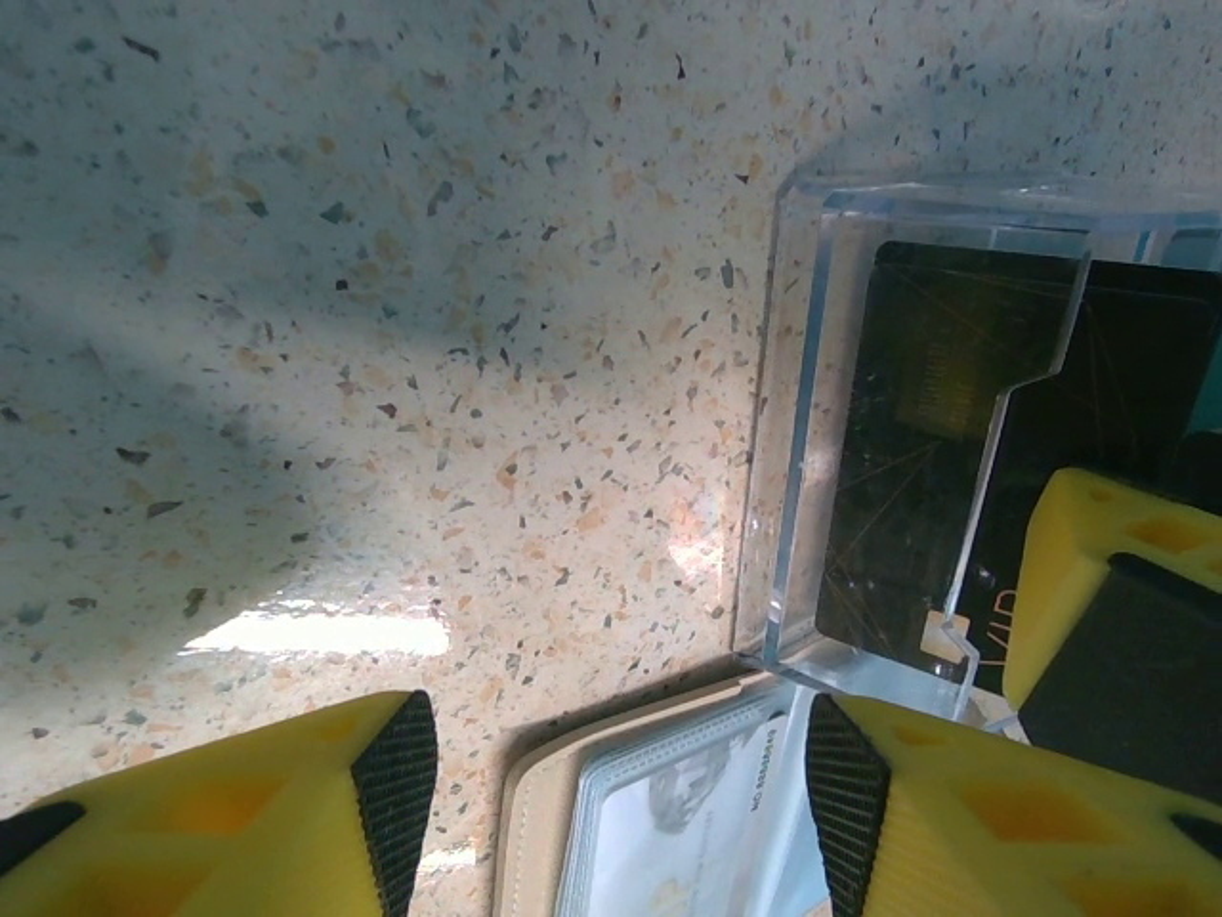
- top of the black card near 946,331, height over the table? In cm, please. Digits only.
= 3.7
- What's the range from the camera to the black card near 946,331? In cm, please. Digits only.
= 13.6
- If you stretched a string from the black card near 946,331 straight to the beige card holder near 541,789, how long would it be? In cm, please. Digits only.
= 11.8
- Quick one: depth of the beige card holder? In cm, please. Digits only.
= 14.7
